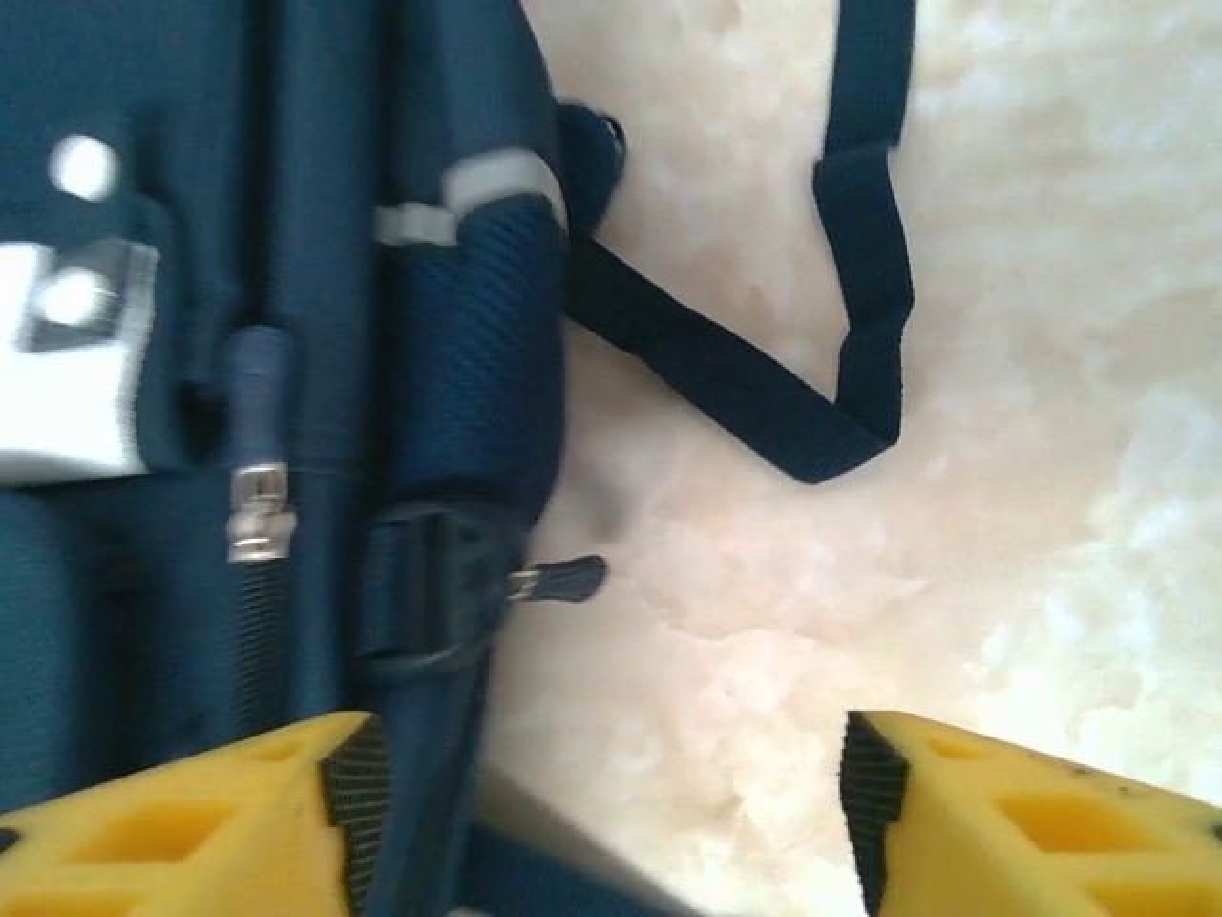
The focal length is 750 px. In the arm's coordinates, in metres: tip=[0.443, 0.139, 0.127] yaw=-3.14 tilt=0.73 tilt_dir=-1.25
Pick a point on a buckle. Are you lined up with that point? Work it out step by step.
Buckle: pixel (430, 575)
Where the gripper would land if lowered vertically: (733, 694)
Offset right in the picture ≈ -0.050 m
Offset up in the picture ≈ 0.027 m
Picture right, in the arm's axes = (cos(yaw), sin(yaw)) = (cos(-3.14), sin(-3.14)) = (-1.000, -0.002)
Picture up, in the arm's axes = (-sin(yaw), cos(yaw)) = (0.002, -1.000)
Move = offset right × picture right + offset up × picture up = -0.050 × (-1.000, -0.002) + 0.027 × (0.002, -1.000) = (0.050, -0.027) m
New position = tip + move = (0.443, 0.139) + (0.050, -0.027) = (0.493, 0.112) m
Distance to move = √(0.050² + (-0.027)²) = 0.057 m
Lined up (within 0.02 m)? 0.057 ≥ 0.02, so no
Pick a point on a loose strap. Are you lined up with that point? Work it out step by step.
Loose strap: pixel (764, 392)
Where the gripper would land if lowered vertically: (733, 694)
Offset right in the picture ≈ 0.013 m
Offset up in the picture ≈ 0.085 m
Picture right, in the arm's axes = (cos(yaw), sin(yaw)) = (cos(-3.14), sin(-3.14)) = (-1.000, -0.002)
Picture up, in the arm's axes = (-sin(yaw), cos(yaw)) = (0.002, -1.000)
Move = offset right × picture right + offset up × picture up = 0.013 × (-1.000, -0.002) + 0.085 × (0.002, -1.000) = (-0.013, -0.085) m
New position = tip + move = (0.443, 0.139) + (-0.013, -0.085) = (0.430, 0.054) m
Distance to move = √((-0.013)² + (-0.085)²) = 0.086 m
Lined up (within 0.02 m)? 0.086 ≥ 0.02, so no
